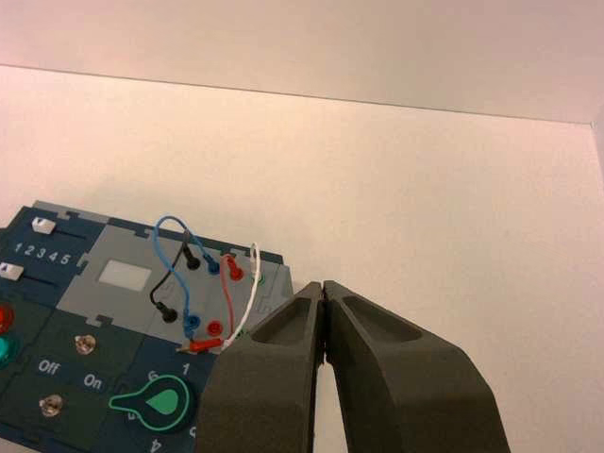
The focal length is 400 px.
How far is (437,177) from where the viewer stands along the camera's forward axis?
0.548 meters

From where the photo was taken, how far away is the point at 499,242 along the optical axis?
0.490 meters

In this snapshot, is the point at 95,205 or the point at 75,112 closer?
the point at 95,205

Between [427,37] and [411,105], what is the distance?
0.109m

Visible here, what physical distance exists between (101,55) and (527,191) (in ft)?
2.281

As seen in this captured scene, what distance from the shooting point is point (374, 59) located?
22.56 inches

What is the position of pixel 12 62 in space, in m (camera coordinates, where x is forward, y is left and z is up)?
(0.729, 0.534, 0.303)

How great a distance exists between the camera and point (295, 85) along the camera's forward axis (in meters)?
0.637

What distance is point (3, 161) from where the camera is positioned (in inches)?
23.86

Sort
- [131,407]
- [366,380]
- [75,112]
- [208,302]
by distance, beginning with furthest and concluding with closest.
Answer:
1. [75,112]
2. [208,302]
3. [131,407]
4. [366,380]

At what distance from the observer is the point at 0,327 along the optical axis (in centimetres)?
36.6

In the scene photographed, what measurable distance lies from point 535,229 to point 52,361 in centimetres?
54.5

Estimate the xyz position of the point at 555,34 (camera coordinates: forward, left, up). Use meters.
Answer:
(0.496, -0.313, 0.237)

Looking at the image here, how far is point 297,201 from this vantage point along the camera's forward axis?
1.762 ft

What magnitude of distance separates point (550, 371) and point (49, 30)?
85.7 centimetres

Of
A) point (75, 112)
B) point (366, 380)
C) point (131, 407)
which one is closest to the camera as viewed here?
point (366, 380)

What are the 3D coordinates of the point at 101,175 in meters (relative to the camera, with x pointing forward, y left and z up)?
(0.581, 0.293, 0.075)

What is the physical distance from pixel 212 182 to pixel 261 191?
72 millimetres

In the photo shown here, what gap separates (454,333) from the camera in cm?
43.4

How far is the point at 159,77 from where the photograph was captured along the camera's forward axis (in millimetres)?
683

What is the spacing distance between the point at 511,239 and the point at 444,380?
478 millimetres

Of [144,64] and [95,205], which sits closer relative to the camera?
[95,205]

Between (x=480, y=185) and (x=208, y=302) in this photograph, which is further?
(x=480, y=185)
